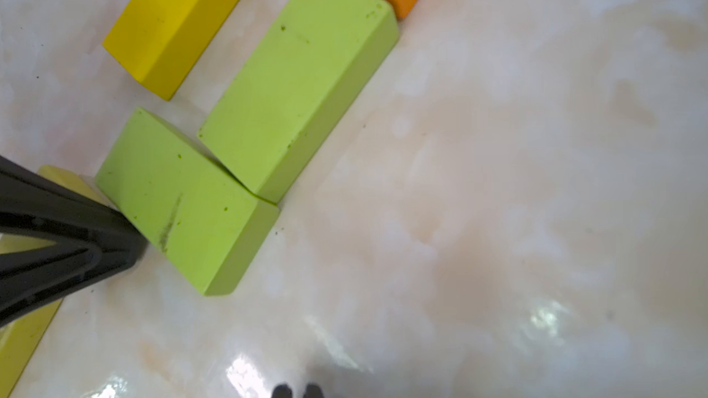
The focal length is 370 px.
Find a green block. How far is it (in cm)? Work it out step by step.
Location: (331, 39)
Edge pixels: (254, 51), (343, 113)
Apparent span = √((343 - 254)² + (113 - 51)²) = 108 px
Actual span ≈ 3.2 cm
Distance = focal length × actual span / apparent span = 370 × 3.2 / 108 = 11.0 cm
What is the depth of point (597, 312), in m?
0.082
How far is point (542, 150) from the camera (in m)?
0.092
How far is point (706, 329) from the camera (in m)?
0.075
